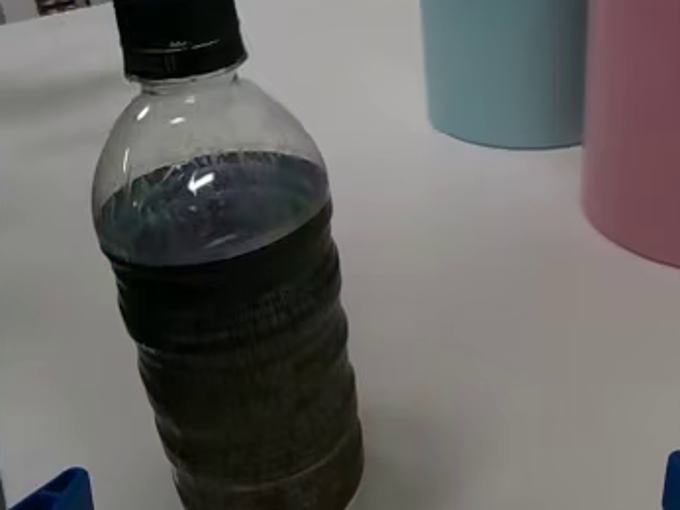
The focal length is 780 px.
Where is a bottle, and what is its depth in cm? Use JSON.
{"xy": [214, 226], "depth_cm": 19.9}
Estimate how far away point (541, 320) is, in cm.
35.9
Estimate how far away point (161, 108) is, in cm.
19.8
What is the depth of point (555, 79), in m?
0.483
